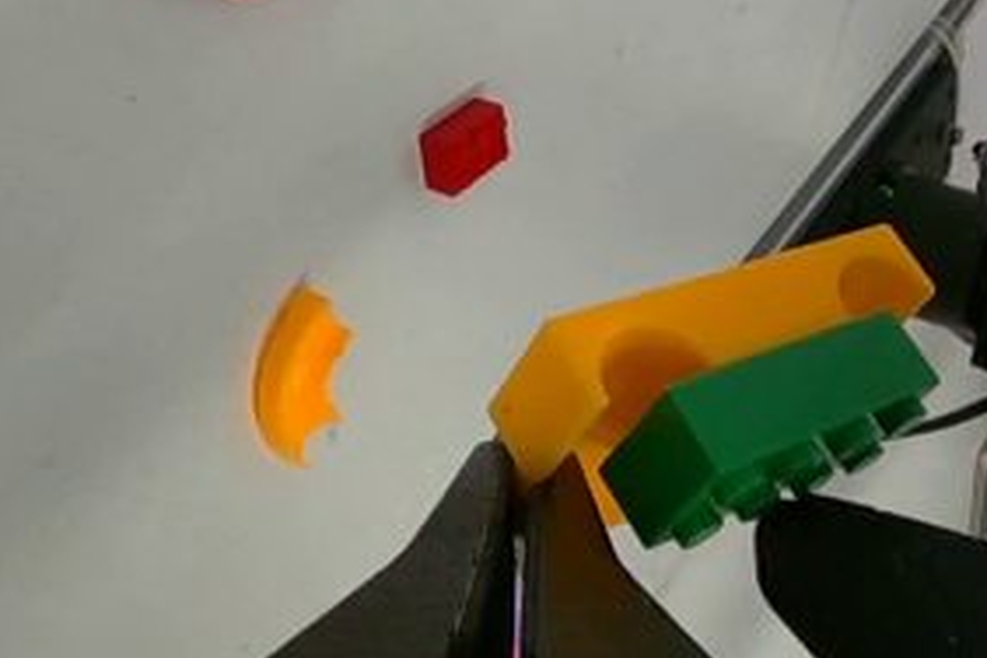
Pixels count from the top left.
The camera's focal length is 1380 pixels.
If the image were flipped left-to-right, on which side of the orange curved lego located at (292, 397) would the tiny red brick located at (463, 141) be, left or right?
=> left
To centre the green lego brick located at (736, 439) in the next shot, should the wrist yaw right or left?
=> right
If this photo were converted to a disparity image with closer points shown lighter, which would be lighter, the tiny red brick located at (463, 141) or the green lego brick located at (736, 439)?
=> the green lego brick
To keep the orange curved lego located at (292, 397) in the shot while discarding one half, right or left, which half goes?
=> right
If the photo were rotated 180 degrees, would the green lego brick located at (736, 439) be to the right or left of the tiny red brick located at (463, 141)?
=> left
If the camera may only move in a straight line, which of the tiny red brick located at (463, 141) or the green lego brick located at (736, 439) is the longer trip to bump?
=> the tiny red brick
